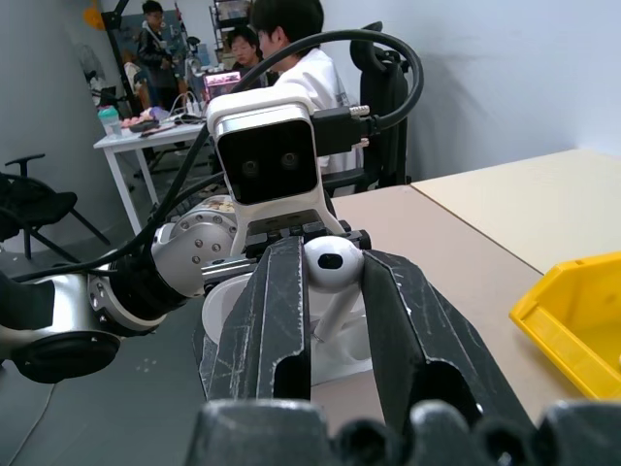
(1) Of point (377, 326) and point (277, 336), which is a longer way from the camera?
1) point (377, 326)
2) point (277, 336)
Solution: 1
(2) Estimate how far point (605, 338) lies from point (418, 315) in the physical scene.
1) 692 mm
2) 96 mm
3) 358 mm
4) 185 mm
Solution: 3
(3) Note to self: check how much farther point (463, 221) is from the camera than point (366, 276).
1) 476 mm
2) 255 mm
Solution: 1
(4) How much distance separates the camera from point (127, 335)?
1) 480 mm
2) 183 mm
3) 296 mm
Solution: 3
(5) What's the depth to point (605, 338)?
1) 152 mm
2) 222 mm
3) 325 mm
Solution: 3
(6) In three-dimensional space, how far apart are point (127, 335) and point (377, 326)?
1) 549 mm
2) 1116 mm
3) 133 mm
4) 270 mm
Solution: 4
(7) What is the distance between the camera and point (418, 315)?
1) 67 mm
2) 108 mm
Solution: 1
